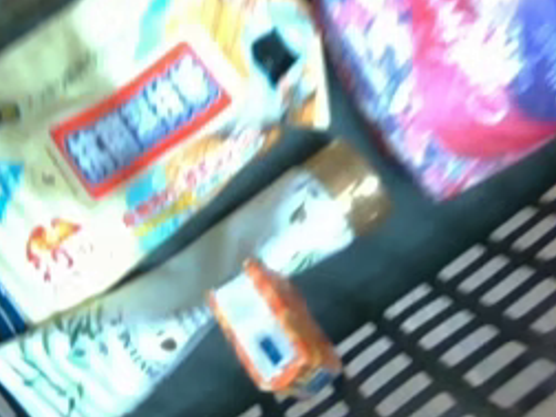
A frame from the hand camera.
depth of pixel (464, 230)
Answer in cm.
around 40.1cm
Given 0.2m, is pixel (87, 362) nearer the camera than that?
no
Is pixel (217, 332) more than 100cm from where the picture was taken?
no
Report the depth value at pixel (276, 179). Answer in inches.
around 14.9in
